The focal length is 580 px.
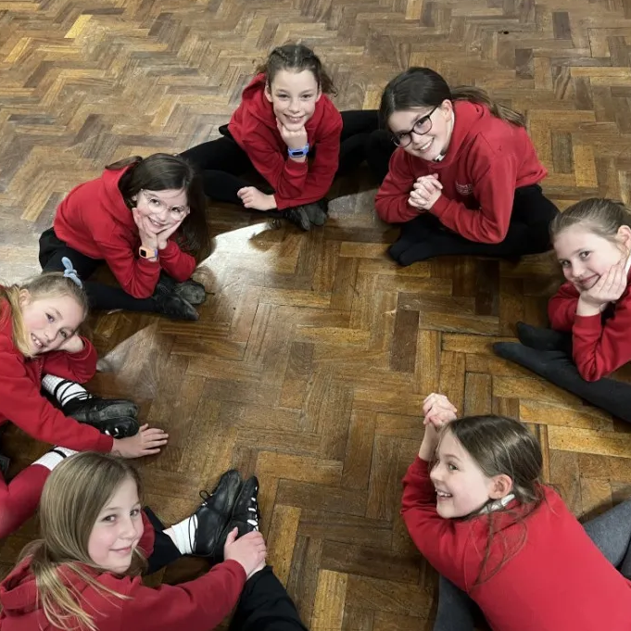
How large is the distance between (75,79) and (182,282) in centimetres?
143

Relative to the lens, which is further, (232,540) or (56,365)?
(56,365)

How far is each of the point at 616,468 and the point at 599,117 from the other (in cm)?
147

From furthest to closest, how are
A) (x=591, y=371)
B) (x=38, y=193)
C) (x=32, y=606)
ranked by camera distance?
(x=38, y=193), (x=591, y=371), (x=32, y=606)

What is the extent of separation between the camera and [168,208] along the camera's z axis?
1.68 meters

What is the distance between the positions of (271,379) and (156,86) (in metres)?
1.62

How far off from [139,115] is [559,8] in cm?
205

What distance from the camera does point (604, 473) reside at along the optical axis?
1.55 metres

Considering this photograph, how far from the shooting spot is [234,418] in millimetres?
1726

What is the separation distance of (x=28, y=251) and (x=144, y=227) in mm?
700

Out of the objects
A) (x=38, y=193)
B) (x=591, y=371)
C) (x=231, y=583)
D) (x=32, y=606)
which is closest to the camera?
(x=32, y=606)

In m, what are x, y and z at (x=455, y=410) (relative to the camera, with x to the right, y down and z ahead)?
(0.37, 0.25, 1.52)

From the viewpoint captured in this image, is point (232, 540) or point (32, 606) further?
point (232, 540)

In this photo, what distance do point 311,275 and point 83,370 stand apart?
801 millimetres

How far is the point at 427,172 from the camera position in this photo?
186 centimetres

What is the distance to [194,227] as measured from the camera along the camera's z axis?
187cm

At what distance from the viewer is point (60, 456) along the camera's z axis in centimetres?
157

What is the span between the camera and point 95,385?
71.7 inches

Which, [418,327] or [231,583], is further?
[418,327]

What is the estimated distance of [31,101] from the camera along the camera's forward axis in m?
2.64

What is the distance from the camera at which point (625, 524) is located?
54.1 inches

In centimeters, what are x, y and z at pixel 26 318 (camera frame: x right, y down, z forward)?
(-75, 1, 149)

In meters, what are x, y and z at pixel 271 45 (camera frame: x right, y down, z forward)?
(-0.21, -1.30, 2.78)
